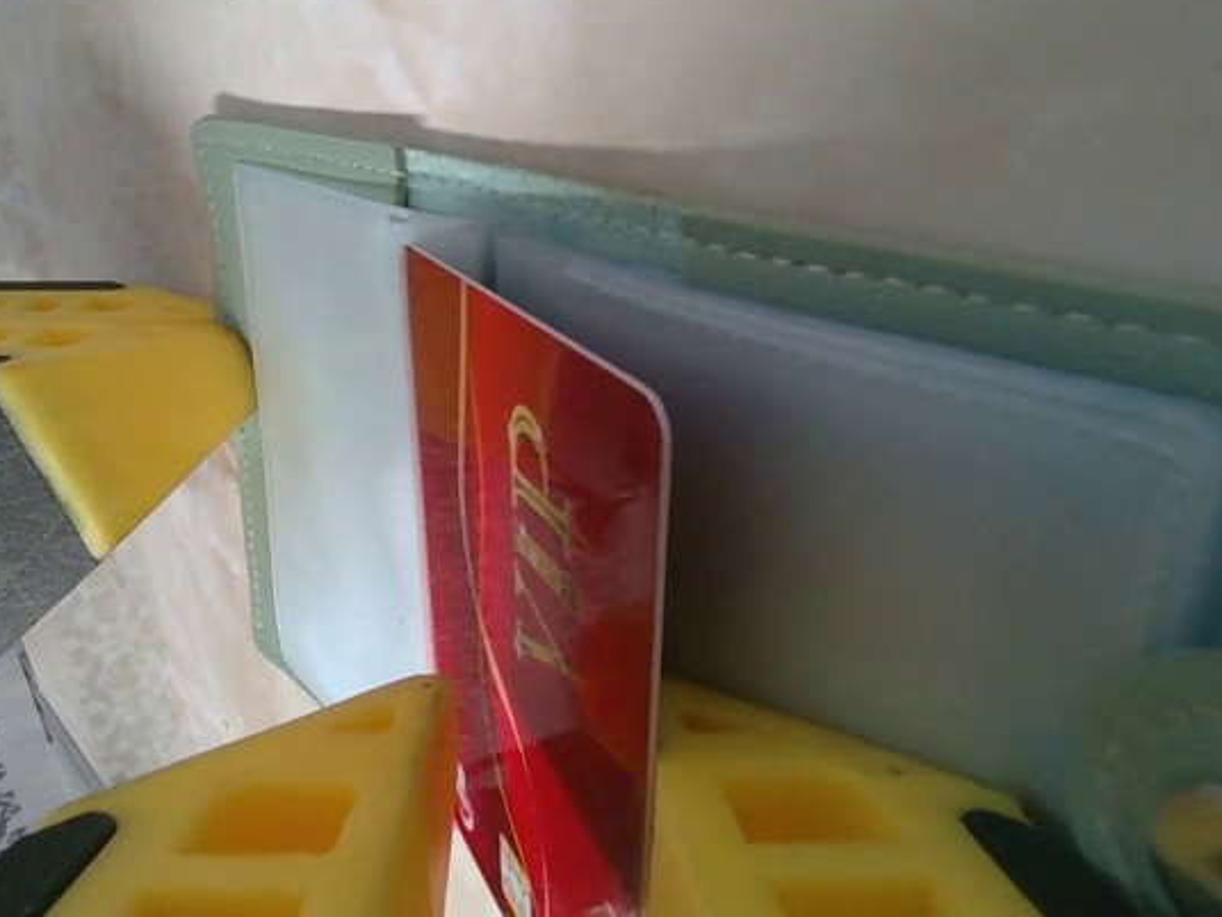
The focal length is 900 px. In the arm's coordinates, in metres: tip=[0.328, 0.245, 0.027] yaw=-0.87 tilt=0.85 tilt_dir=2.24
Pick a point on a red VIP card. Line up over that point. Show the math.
Red VIP card: at (536, 484)
Where the gripper would land: (542, 718)
Gap right in the image: about -0.002 m
Gap up in the image: about 0.027 m
Image right, in the arm's axes = (cos(yaw), sin(yaw)) = (cos(-0.87), sin(-0.87)) = (0.645, -0.764)
Image up, in the arm's axes = (-sin(yaw), cos(yaw)) = (0.764, 0.645)
Move = gap right * image right + gap up * image up = -0.002 * (0.645, -0.764) + 0.027 * (0.764, 0.645) = (0.019, 0.019) m
Target = tip + move = (0.328, 0.245) + (0.019, 0.019) = (0.347, 0.264) m
Length of the move = sqrt(0.019^2 + 0.019^2) = 0.027 m
Lined up before moving (within 0.02 m)? 0.027 >= 0.02, so no
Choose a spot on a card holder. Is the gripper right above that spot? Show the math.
Card holder: at (878, 484)
Where the gripper would land: (542, 718)
Gap right in the image: about 0.025 m
Gap up in the image: about 0.034 m
Image right, in the arm's axes = (cos(yaw), sin(yaw)) = (cos(-0.87), sin(-0.87)) = (0.645, -0.764)
Image up, in the arm's axes = (-sin(yaw), cos(yaw)) = (0.764, 0.645)
Move = gap right * image right + gap up * image up = 0.025 * (0.645, -0.764) + 0.034 * (0.764, 0.645) = (0.042, 0.003) m
Target = tip + move = (0.328, 0.245) + (0.042, 0.003) = (0.370, 0.248) m
Length of the move = sqrt(0.042^2 + 0.003^2) = 0.042 m
Lined up (within 0.02 m)? 0.042 >= 0.02, so no
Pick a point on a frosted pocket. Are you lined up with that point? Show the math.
Frosted pocket: at (331, 439)
Where the gripper would land: (542, 718)
Gap right in the image: about -0.066 m
Gap up in the image: about 0.002 m
Image right, in the arm's axes = (cos(yaw), sin(yaw)) = (cos(-0.87), sin(-0.87)) = (0.645, -0.764)
Image up, in the arm's axes = (-sin(yaw), cos(yaw)) = (0.764, 0.645)
Move = gap right * image right + gap up * image up = -0.066 * (0.645, -0.764) + 0.002 * (0.764, 0.645) = (-0.041, 0.052) m
Target = tip + move = (0.328, 0.245) + (-0.041, 0.052) = (0.287, 0.297) m
Length of the move = sqrt((-0.041)^2 + 0.052^2) = 0.066 m
Lined up (within 0.02 m)? 0.066 >= 0.02, so no
